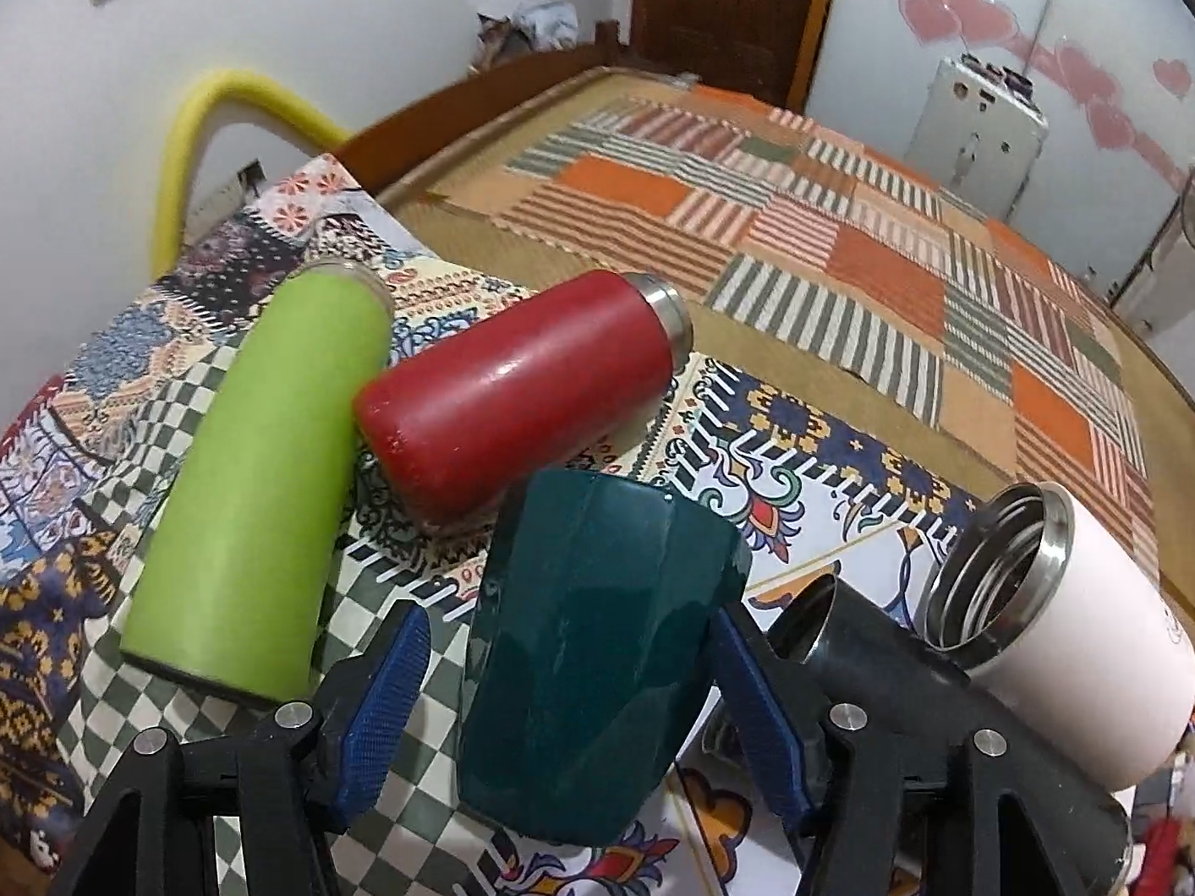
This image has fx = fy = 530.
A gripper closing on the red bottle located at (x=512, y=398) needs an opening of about 5.7 cm.
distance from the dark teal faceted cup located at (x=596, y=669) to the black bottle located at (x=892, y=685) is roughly 7.4 cm
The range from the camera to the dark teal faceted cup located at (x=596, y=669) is 10.7 cm.
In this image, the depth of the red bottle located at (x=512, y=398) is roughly 16.1 cm.
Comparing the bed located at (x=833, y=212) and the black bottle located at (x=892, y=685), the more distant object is the bed.
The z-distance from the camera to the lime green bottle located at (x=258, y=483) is 13.9 cm.
